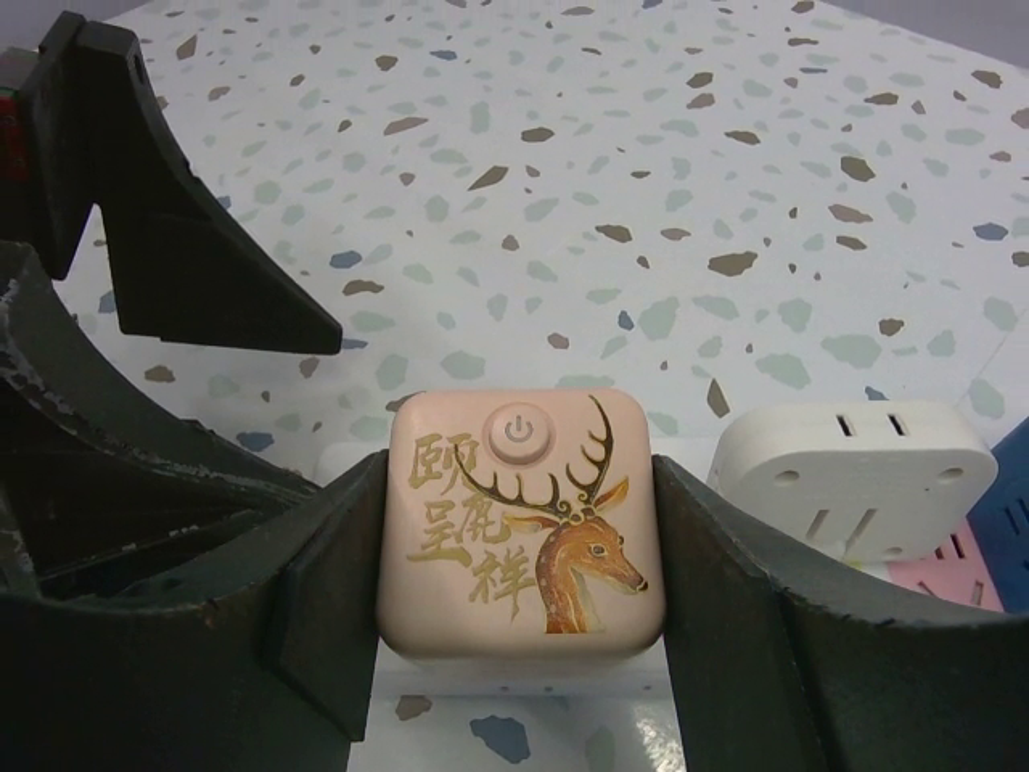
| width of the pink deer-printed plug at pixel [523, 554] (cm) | 5.4 |
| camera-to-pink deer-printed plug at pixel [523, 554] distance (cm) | 12.3 |
